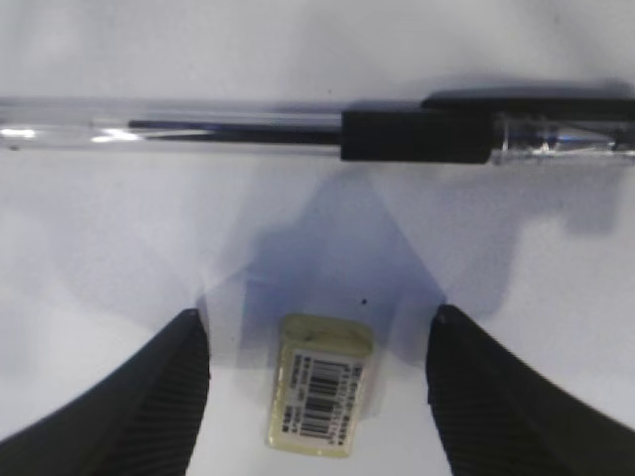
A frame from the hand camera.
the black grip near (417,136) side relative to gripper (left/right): right
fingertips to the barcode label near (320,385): 0.6in
